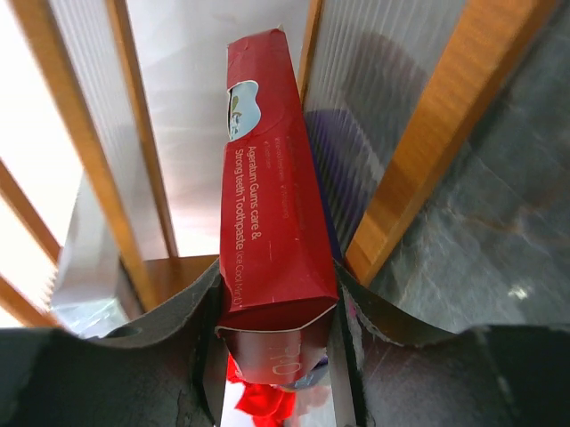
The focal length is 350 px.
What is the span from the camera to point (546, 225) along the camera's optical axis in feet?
0.35

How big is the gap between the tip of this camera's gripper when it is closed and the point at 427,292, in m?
0.08

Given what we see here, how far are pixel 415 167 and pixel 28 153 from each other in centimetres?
40.6

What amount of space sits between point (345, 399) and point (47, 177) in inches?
17.30

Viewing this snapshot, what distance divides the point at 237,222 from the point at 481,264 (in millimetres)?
97

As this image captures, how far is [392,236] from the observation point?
0.539 ft

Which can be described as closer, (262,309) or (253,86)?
(262,309)

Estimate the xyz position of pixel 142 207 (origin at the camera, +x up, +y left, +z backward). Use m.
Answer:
(0.006, 0.117, -0.287)

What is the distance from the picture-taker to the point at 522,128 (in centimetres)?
11.5

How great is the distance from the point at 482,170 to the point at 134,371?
135 mm

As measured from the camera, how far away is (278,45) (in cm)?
20.0

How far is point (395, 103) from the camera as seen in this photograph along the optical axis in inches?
7.14

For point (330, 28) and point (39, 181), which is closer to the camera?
point (330, 28)

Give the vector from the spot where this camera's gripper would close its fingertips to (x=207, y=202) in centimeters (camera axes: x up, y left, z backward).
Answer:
(3.8, 10.7, -35.0)

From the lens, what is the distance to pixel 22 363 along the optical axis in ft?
0.10

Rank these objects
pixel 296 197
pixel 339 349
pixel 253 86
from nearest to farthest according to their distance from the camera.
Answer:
1. pixel 339 349
2. pixel 296 197
3. pixel 253 86

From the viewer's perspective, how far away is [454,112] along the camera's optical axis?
115 mm

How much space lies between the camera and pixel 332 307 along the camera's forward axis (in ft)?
0.33

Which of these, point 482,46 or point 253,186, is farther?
point 253,186

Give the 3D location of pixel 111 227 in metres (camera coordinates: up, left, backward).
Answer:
(-0.007, 0.095, -0.191)

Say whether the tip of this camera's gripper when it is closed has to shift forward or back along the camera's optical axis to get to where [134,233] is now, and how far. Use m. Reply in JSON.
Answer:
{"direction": "forward", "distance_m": 0.061}

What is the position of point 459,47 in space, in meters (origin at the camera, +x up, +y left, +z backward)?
(0.052, -0.055, -0.108)

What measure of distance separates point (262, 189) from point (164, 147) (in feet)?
1.01

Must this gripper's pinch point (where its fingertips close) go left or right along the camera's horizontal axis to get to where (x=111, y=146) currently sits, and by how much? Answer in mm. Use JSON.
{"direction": "left", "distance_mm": 82}

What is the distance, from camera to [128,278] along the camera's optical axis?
0.24m

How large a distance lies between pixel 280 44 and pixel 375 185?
100 millimetres

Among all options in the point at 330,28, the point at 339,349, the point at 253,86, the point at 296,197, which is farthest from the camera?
the point at 330,28
